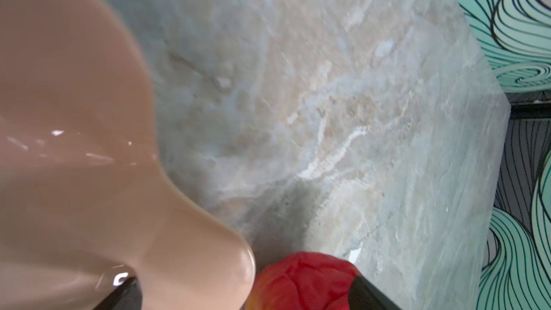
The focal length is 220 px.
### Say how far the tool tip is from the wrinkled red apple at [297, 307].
Estimated at 3.7 centimeters.

